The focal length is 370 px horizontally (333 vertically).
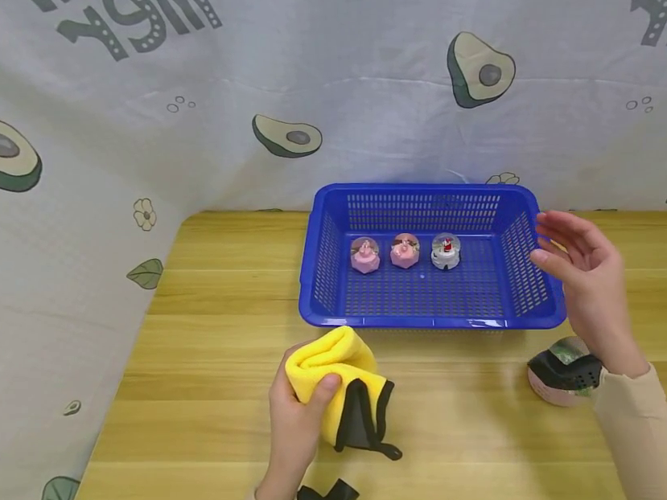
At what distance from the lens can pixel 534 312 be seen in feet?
1.601

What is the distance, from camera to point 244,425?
1.634ft

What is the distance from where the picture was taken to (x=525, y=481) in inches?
16.79

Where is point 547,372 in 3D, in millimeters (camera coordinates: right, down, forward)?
(199, 127, 323)

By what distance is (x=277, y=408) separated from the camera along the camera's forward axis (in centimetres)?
35.4

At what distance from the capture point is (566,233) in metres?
0.355

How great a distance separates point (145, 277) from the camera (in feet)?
2.083

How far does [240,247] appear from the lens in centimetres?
68.8

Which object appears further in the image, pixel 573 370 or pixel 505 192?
pixel 505 192

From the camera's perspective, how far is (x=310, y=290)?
0.507m

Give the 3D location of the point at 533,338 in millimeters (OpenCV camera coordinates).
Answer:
(298, 148, 523)

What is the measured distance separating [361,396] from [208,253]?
43.9 centimetres

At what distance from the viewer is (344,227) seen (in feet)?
2.139

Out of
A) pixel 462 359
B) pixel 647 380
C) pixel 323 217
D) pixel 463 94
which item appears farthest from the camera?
pixel 323 217

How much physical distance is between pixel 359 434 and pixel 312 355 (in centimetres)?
10.7

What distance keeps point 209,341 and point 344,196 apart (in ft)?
1.058

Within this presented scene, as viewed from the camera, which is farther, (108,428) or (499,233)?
(499,233)

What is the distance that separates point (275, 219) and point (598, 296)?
554 mm

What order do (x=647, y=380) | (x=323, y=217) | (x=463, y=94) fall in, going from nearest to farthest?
1. (x=647, y=380)
2. (x=463, y=94)
3. (x=323, y=217)

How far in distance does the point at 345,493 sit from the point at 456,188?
1.528 ft

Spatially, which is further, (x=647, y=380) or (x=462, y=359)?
(x=462, y=359)

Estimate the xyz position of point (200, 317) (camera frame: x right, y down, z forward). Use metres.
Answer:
(-0.204, 0.116, 0.614)

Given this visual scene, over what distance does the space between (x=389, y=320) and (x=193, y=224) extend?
1.338ft
